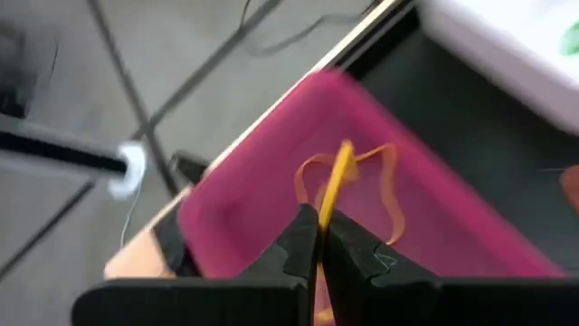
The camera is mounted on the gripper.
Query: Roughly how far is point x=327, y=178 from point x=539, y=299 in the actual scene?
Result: 24.4 centimeters
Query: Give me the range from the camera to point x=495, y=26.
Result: 19.8 centimeters
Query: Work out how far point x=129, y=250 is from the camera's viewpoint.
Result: 36.3 centimeters
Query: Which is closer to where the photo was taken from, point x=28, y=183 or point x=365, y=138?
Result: point x=365, y=138
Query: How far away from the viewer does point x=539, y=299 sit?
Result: 3.5 centimeters
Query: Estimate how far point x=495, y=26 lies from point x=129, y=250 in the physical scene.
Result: 42.9 centimeters
